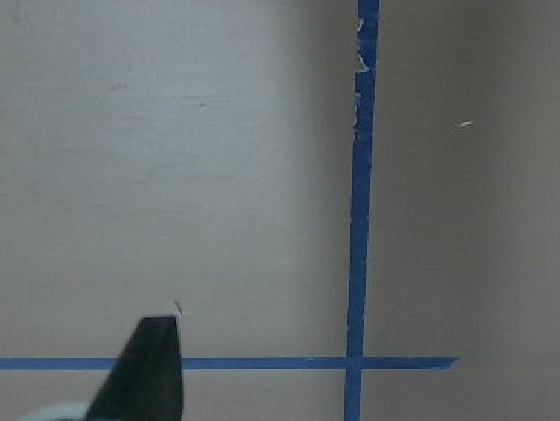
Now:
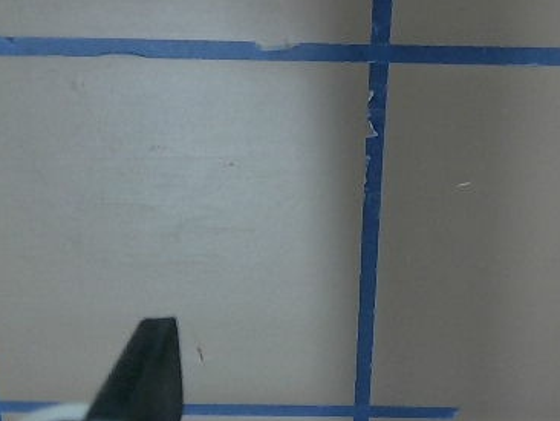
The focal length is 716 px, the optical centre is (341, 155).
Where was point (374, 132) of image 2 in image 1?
[364, 66]
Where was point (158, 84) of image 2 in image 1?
[114, 15]
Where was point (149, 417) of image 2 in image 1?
on the gripper
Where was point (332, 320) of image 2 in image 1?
[321, 271]
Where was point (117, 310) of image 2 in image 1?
[85, 263]
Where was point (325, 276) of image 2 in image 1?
[312, 225]
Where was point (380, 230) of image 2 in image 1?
[372, 175]
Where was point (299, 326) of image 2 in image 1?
[285, 278]
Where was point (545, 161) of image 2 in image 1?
[557, 97]
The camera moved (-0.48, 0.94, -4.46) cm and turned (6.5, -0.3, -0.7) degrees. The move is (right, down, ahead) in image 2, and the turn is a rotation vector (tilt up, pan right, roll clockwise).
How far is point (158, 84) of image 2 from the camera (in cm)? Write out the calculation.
Match in image 1: (114, 15)
Lens distortion: small
Without the rotation = (114, 15) rotated by (-6.5, 0.3, 0.7) degrees = (123, 95)
Shift in x = 123 − 158 = -35 px
Pixels from centre = 123 − 341 = -218 px
Depth = (focal length × move right − pixels from centre × move ahead) ÷ shift = (716 × (-0.48) − (-218) × (-4.46)) ÷ (-35) = (-343.68 − 972.28) ÷ (-35) = -1315.96 ÷ (-35) = 37.6 cm
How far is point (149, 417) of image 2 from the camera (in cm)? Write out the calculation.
Match in image 1: it moves with the camera, so can't triangulate
Estimated depth ≈ 12.2 cm
